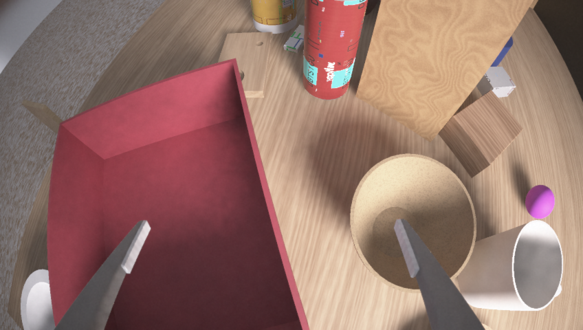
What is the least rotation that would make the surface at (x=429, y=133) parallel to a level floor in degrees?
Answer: 90
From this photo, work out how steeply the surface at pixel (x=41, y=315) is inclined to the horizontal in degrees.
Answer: 90
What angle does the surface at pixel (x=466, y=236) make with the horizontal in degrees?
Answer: 73
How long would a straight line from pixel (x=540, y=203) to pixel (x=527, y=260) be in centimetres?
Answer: 7.2
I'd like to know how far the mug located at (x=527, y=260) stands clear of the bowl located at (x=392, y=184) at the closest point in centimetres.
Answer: 2.2
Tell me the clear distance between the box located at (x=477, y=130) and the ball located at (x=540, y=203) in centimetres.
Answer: 6.1
